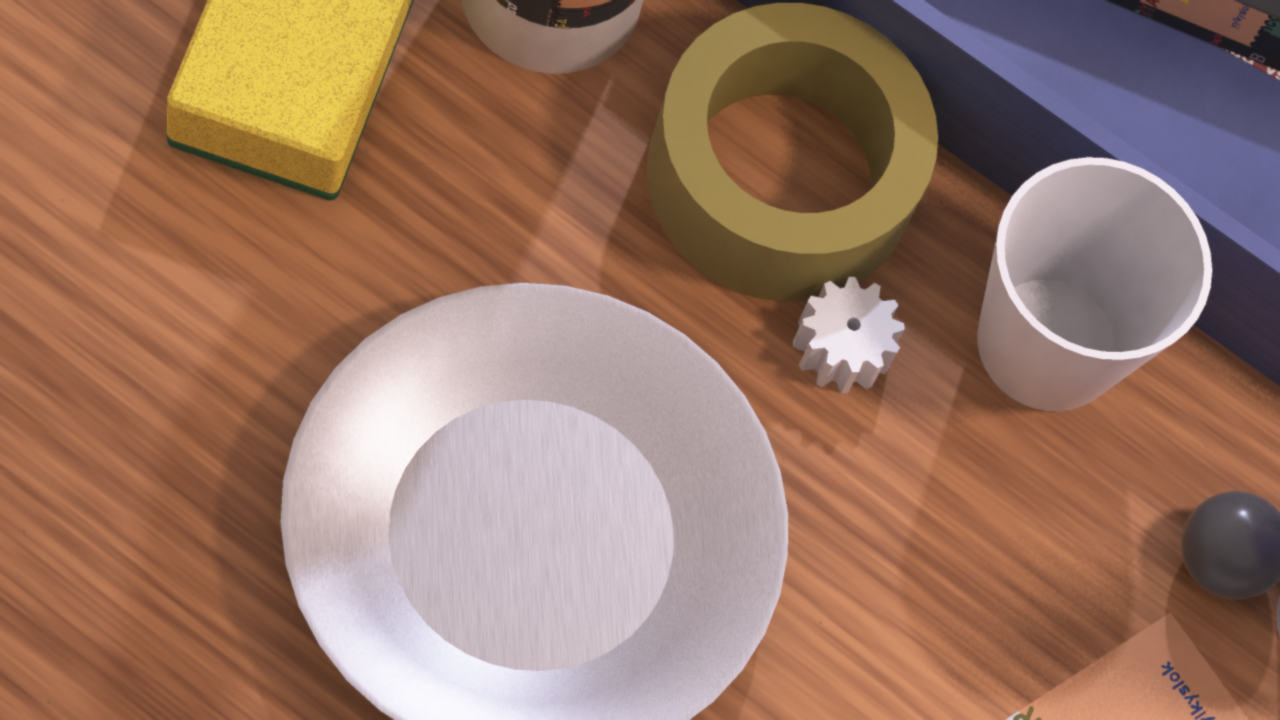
Distance of the ball at pixel x=1233, y=545 relative to the cup at pixel x=1089, y=281? Reply in plain English.
Answer:
Straight-line distance, the cup at pixel x=1089, y=281 to the ball at pixel x=1233, y=545: 0.13 m.
What's the camera depth reading for the ball at pixel x=1233, y=545? Answer in a sentence.
Answer:
The distance between the lens and the ball at pixel x=1233, y=545 is 1.29 m.
Range to the gear at pixel x=848, y=335? Answer in a sentence.
Answer:
Measured from the camera, the gear at pixel x=848, y=335 is 1.32 m away.
Estimate the camera's range to the cup at pixel x=1089, y=281. Answer in a sentence.
Answer:
The camera depth at the cup at pixel x=1089, y=281 is 1.35 m.
Determine whether the surface at x=422, y=443 is located at a distance greater than 2 m from the camera.
Answer:
No
For this image, determine the depth of the surface at x=726, y=43. Answer in a sentence.
Answer:
The estimated depth of the surface at x=726, y=43 from the camera is 1.33 m.
